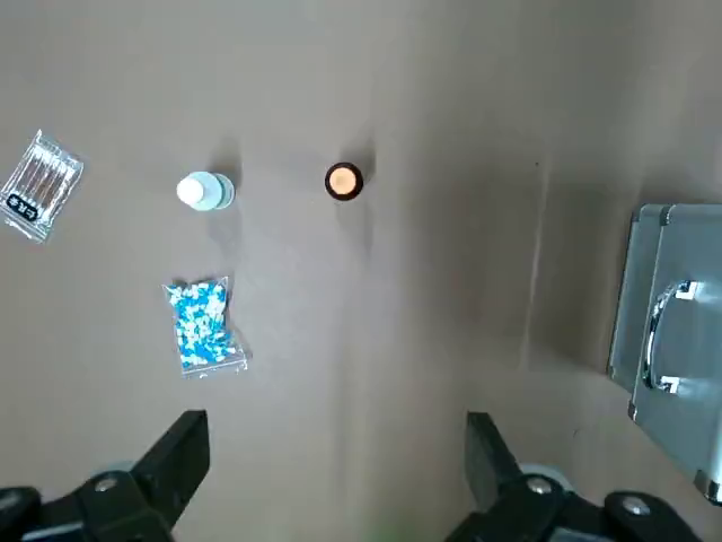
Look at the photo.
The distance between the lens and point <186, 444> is 12.5 cm.
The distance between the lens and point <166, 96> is 55.4 cm.
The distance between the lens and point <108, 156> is 56.6 cm.
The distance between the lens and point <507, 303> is 60.6 cm.
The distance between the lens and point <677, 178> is 57.7 cm.
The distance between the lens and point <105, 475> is 9.9 cm.
